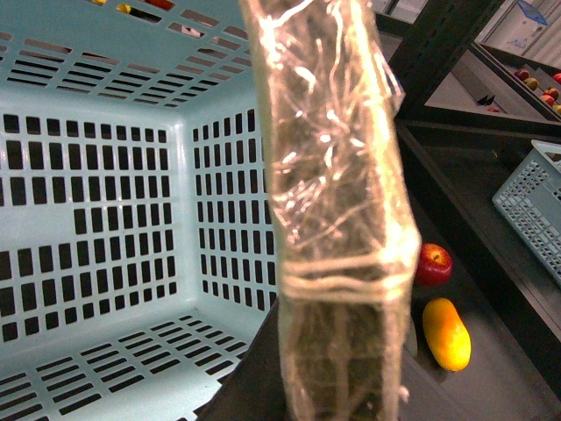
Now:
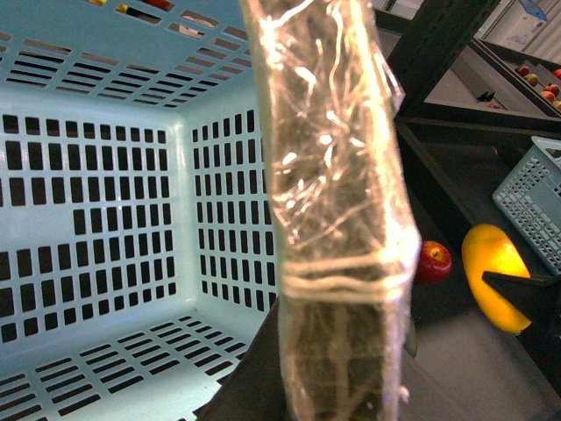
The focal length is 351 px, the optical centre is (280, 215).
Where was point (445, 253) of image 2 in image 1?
[446, 255]
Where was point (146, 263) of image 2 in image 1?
[147, 262]
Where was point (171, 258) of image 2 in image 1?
[171, 257]
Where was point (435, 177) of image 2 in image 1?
[435, 180]
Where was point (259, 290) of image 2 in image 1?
[260, 290]
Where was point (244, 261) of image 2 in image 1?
[245, 261]
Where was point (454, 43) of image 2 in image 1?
[455, 47]
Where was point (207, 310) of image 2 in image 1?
[207, 309]
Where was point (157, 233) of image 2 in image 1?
[157, 233]
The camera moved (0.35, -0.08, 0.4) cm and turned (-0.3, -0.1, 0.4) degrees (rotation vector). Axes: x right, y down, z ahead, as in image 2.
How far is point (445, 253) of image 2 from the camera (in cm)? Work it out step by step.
In image 1: (446, 255)
Lens distortion: small
With the camera's turn undone = (446, 255) rotated by (0.3, 0.1, -0.4) degrees = (447, 252)
Disparity in x = 447 - 445 = 2 px, too small to triangulate
Estimated depth: about 66.7 cm
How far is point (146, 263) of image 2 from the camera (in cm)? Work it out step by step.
In image 1: (147, 262)
Lens distortion: small
With the camera's turn undone = (147, 262) rotated by (0.3, 0.1, -0.4) degrees = (148, 261)
Disparity in x = 148 - 146 = 2 px, too small to triangulate
Estimated depth: about 31.5 cm
